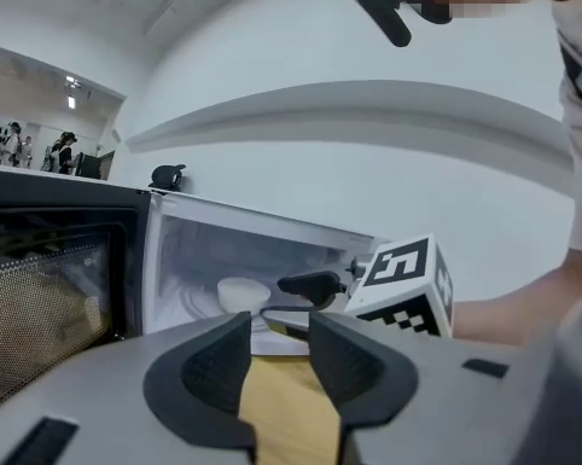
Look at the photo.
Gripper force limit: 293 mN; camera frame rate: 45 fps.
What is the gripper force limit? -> 293 mN
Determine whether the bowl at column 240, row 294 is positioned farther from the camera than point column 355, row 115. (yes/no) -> no
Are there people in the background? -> Yes, at the left
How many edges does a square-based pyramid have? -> Eight
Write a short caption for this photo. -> A gripper's-eye view of a microwave with a white bowl inside, as another marker-tagged gripper reaches in.
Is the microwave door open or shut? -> Open
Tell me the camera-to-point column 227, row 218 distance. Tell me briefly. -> It's 9.4 inches away.
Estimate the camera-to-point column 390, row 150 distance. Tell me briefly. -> 23.2 inches, roughly.
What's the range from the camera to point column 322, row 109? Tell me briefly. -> 27.8 inches from the camera.
